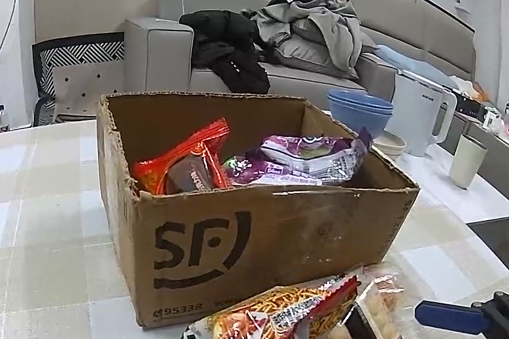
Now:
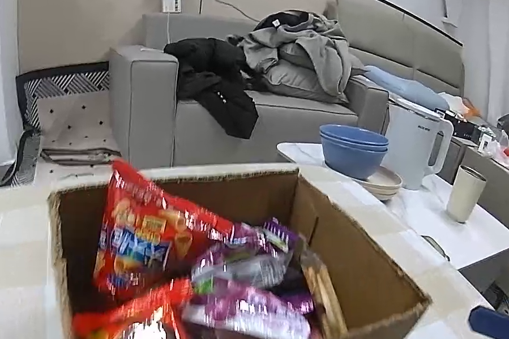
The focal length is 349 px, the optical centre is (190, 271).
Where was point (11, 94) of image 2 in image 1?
[28, 61]
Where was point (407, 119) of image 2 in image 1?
[412, 88]
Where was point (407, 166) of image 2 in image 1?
[412, 133]
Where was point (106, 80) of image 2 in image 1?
[121, 50]
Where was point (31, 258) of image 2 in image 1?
[65, 175]
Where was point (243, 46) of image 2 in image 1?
[256, 20]
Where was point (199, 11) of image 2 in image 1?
out of view
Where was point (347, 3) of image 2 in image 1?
out of view
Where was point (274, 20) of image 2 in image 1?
out of view
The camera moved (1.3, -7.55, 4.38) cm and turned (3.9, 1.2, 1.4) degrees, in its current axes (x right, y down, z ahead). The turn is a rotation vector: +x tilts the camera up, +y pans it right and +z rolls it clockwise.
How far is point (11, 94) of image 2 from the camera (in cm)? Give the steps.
Match in image 1: (28, 61)
Lens distortion: too large to triangulate
Estimated depth ~ 160.7 cm
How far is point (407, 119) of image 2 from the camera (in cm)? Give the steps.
Match in image 1: (412, 88)
Lens distortion: too large to triangulate
Estimated depth ~ 86.5 cm
